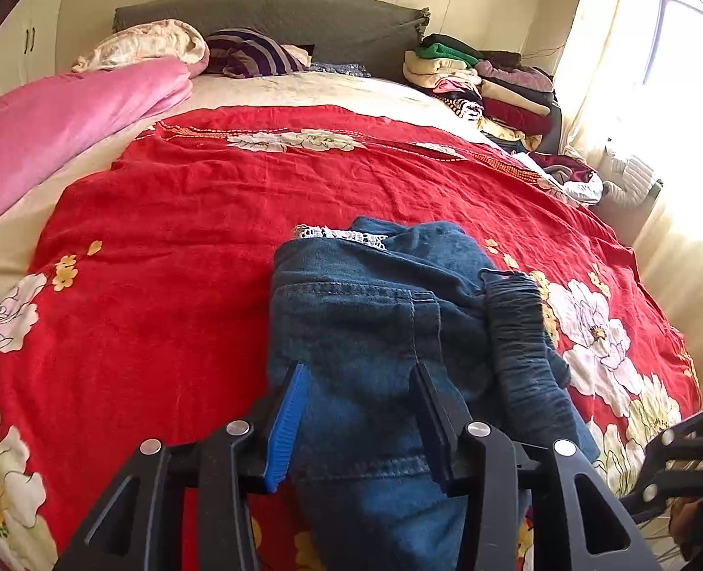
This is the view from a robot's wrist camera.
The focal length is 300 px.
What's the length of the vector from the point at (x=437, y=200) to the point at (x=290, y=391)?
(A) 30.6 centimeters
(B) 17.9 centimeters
(A)
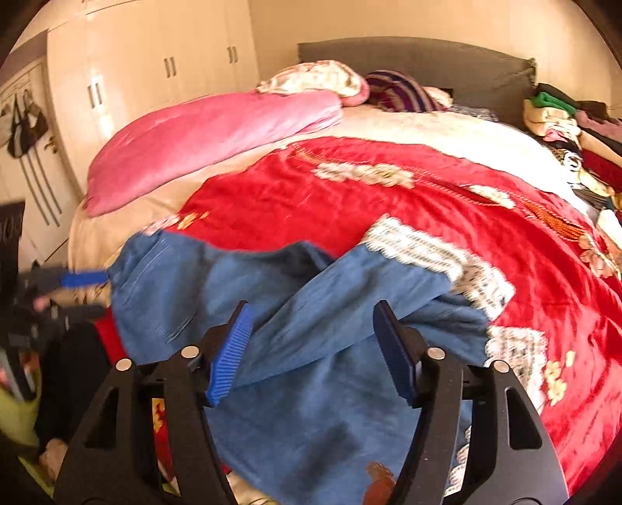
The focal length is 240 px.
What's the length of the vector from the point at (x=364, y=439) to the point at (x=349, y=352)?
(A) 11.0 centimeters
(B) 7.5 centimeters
(B)
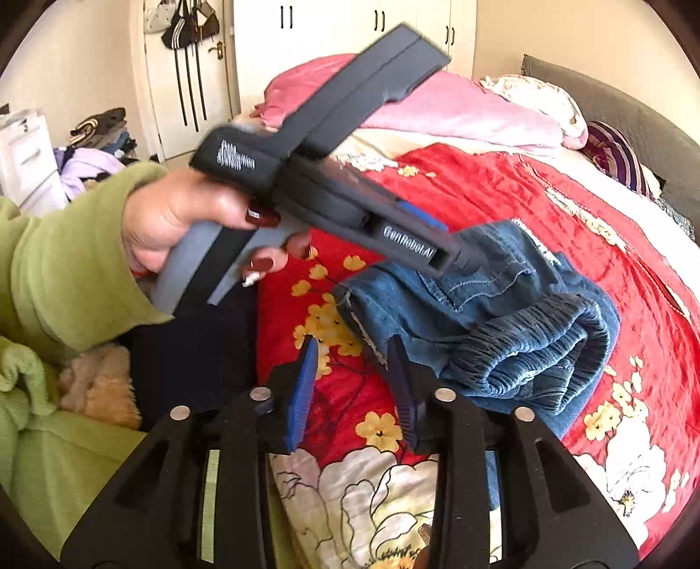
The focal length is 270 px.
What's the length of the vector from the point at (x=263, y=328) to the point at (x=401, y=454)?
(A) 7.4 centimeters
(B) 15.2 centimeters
(B)
